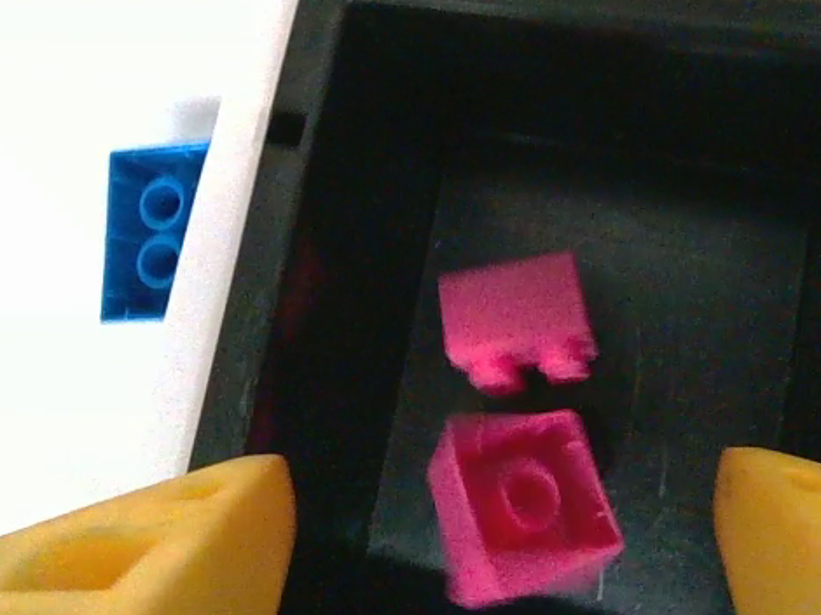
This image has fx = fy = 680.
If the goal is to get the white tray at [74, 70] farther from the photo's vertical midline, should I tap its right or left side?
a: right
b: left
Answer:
a
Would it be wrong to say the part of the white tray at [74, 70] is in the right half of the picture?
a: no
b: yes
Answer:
b
